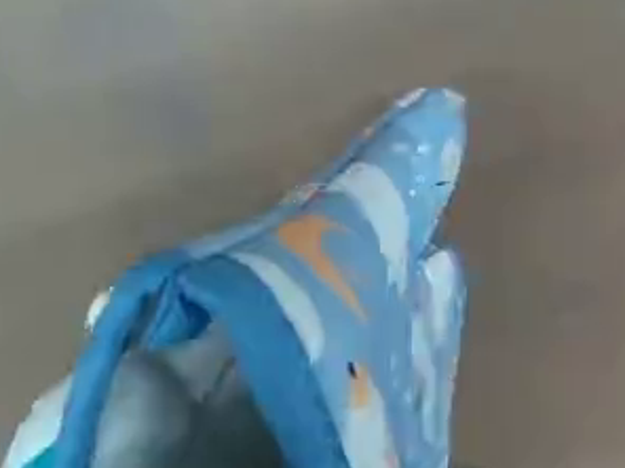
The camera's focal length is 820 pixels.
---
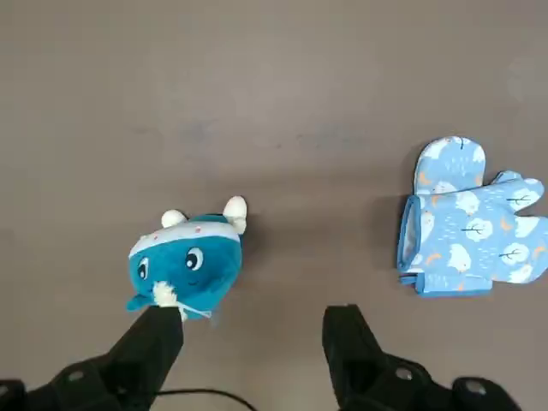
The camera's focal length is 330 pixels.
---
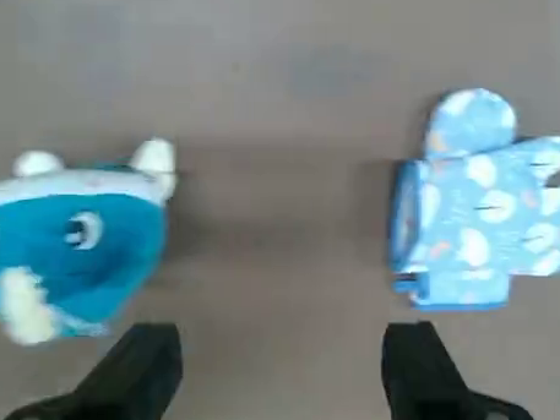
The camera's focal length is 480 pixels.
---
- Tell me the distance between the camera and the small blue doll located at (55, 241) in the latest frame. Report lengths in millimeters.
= 303
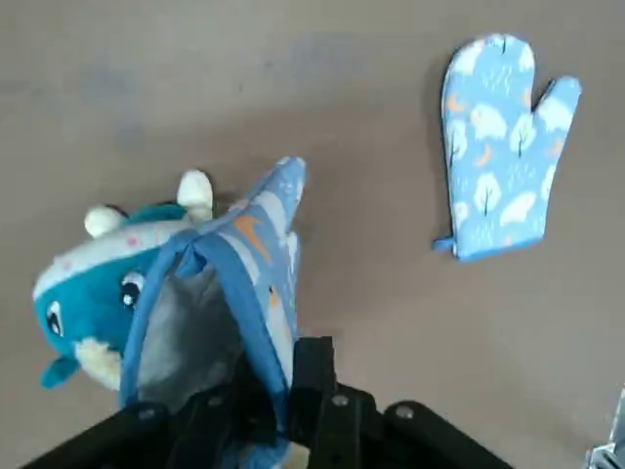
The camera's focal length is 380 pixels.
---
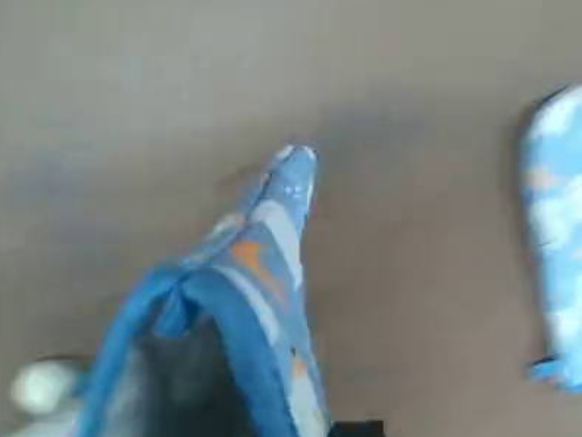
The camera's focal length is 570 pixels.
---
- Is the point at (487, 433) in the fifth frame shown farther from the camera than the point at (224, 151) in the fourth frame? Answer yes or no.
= Yes
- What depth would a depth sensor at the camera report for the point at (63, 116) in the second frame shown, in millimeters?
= 495
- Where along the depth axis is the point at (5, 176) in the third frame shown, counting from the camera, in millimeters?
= 456
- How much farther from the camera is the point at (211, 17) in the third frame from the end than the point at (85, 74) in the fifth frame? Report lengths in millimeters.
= 58
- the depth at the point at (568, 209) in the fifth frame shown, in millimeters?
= 432
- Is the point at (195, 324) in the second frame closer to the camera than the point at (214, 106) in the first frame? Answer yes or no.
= No
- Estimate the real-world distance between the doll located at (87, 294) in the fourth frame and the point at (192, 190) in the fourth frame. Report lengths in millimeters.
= 159
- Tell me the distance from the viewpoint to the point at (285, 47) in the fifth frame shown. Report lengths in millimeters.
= 400
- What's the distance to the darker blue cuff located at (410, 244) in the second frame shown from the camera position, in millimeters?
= 519
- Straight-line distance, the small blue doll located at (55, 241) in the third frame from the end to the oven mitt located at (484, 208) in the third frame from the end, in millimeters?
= 419
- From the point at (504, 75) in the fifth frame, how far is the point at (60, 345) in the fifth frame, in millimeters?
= 380
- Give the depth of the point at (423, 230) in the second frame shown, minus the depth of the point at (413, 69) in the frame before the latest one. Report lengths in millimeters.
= 88
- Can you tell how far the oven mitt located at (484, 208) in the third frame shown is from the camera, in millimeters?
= 510
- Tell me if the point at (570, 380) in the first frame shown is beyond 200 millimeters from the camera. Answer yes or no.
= Yes
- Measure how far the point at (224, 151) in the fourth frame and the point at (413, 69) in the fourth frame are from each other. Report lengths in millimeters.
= 220
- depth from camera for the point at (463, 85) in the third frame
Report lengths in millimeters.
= 507
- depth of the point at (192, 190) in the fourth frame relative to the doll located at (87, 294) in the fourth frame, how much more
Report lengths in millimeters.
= 129
